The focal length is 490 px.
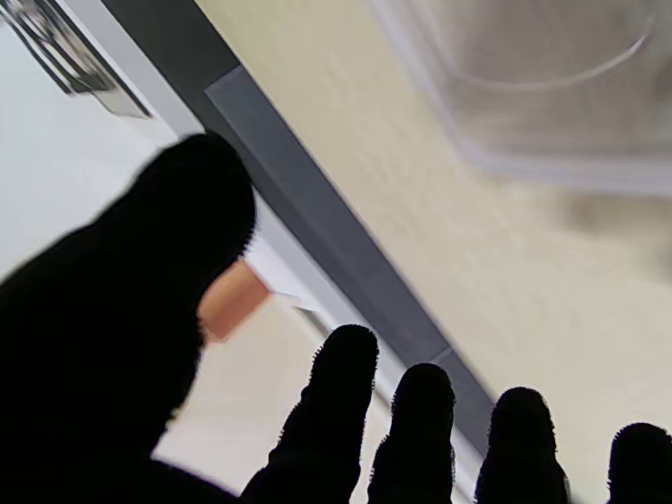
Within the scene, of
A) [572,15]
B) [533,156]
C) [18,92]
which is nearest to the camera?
[572,15]

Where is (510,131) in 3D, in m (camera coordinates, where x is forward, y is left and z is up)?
(0.154, -0.055, 0.038)

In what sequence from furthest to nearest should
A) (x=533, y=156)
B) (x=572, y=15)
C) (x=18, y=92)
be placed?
(x=18, y=92)
(x=533, y=156)
(x=572, y=15)

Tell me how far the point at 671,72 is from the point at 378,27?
0.326 ft

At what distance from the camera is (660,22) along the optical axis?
0.10 metres

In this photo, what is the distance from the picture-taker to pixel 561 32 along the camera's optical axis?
0.12m

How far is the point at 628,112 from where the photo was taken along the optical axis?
0.12 meters

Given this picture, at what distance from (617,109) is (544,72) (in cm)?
2.1

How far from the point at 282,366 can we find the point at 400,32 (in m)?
0.41

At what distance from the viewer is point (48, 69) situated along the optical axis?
1.368 feet

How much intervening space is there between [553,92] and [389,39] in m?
0.07

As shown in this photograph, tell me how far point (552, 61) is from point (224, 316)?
0.43 metres

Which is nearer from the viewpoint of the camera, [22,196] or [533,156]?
[533,156]

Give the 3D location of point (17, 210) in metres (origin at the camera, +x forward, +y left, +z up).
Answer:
(0.429, 0.274, 0.035)

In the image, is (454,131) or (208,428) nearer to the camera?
(454,131)

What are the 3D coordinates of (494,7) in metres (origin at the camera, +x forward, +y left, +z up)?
(0.129, -0.042, 0.064)

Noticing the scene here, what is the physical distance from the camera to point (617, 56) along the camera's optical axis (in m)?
0.11

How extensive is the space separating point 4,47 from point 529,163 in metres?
0.44

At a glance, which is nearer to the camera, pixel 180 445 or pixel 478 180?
pixel 478 180

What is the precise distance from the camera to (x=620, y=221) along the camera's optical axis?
0.14 metres

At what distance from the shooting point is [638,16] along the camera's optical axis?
0.329ft

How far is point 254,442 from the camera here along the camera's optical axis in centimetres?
51.5

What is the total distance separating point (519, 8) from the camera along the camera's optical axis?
12.3 cm
